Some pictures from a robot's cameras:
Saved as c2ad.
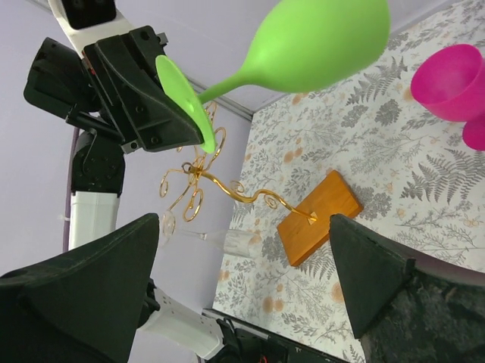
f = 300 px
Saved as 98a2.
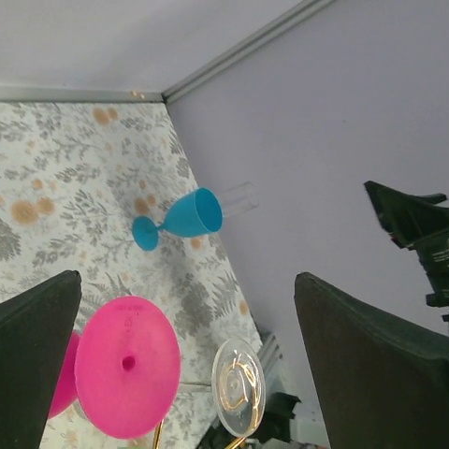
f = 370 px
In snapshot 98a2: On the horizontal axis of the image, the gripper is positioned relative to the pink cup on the right.
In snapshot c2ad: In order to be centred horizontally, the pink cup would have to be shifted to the left.
